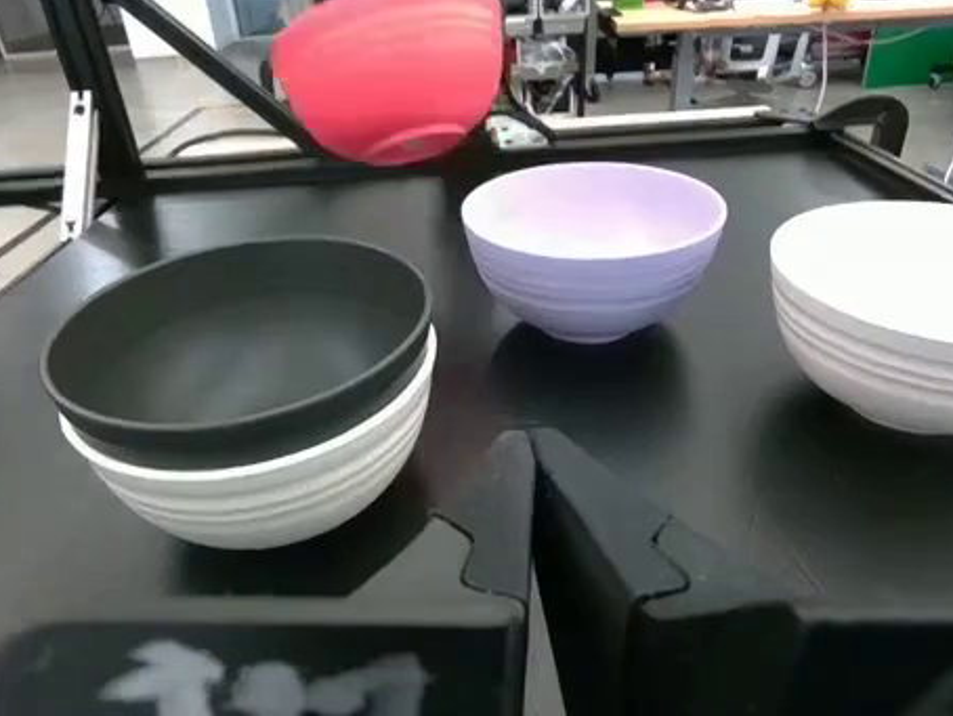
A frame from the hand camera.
Query: Which border of the image, left or right, is nearer to the small black plastic bowl at (240, 349)?
(A) left
(B) right
Result: (A)
Query: Is a small leftward camera yaw a good way to centre the small black plastic bowl at (240, 349)?
(A) yes
(B) no
Result: (A)
